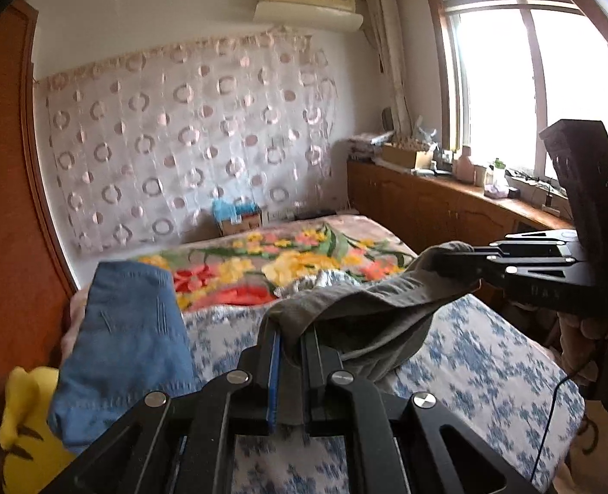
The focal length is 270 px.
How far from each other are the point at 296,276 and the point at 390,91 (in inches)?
67.92

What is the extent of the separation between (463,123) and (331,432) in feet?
6.884

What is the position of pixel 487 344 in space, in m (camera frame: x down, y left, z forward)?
(0.144, -0.287, 0.322)

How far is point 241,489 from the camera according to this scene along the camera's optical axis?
6.74 inches

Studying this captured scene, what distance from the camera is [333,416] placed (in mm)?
61

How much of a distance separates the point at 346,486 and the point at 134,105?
2.045 meters

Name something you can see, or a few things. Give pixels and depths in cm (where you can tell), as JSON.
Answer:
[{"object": "bed", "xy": [478, 360], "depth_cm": 29.8}, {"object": "grey pants", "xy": [367, 304]}]

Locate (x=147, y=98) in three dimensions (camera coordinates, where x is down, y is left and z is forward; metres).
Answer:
(-1.023, 1.034, 1.373)

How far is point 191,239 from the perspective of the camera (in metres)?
1.871

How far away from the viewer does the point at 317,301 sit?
0.364 ft

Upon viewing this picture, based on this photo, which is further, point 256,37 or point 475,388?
point 256,37

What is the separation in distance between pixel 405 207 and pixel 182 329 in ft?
5.593

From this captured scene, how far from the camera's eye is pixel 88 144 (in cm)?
128.5

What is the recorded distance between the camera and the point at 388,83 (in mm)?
1762

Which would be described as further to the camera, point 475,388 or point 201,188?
point 201,188

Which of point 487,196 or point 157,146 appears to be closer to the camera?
point 487,196

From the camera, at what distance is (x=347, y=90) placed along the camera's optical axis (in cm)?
192.1

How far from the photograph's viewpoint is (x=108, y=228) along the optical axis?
1553mm
